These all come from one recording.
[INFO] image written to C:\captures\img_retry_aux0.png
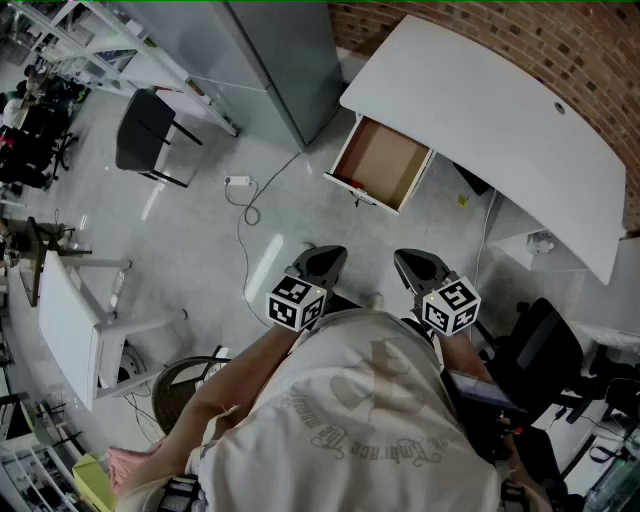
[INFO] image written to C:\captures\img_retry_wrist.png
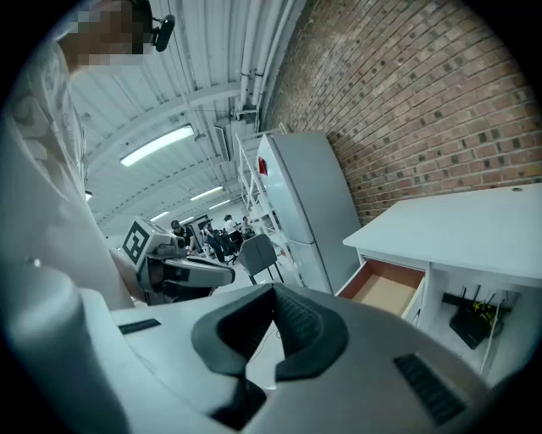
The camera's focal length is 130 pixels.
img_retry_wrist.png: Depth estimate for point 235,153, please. Approximately 2.86m.
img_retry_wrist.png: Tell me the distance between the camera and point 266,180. Approximately 1.16m.
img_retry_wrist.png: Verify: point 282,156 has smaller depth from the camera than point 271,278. Yes.
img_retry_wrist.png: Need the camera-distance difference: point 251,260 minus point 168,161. Approximately -1.00m.
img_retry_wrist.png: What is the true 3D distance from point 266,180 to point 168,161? Approximately 2.78m.
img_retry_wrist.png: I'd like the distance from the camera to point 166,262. Approximately 0.15m.
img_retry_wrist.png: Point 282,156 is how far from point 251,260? Approximately 1.03m.
